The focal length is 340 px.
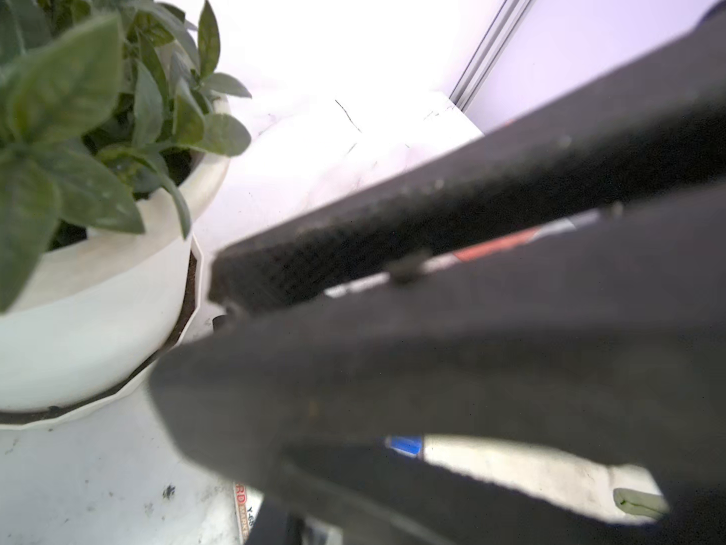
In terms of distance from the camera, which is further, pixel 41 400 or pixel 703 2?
pixel 703 2

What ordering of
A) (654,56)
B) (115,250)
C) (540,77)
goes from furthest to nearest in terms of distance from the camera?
(540,77), (115,250), (654,56)

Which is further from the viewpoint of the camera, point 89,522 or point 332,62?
point 332,62

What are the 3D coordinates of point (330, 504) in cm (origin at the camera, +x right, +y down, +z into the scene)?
(-0.3, 2.1, 3.4)

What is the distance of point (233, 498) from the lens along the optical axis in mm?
184

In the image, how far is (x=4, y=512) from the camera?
0.14 metres

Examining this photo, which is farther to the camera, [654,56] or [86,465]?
[86,465]

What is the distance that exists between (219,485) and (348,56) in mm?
500

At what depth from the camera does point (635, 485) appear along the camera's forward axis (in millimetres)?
301

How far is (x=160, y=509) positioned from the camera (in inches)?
6.63

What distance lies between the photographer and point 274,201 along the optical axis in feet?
1.03

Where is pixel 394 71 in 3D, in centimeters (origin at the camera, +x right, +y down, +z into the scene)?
(4.8, -31.1, 55.5)

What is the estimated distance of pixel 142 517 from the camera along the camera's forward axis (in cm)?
16.4

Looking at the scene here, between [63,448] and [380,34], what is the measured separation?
549mm

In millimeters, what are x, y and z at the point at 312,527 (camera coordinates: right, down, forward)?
(-10, 44, 64)

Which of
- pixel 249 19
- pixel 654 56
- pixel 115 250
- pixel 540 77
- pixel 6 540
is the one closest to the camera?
pixel 654 56

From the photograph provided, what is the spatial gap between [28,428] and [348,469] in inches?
8.43

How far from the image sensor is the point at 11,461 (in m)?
0.15

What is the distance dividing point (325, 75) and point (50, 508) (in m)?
0.50

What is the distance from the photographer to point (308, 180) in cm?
35.0

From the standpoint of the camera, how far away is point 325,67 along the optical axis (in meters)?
0.47

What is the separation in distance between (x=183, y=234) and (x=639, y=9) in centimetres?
63.8

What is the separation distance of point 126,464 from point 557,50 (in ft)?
2.31
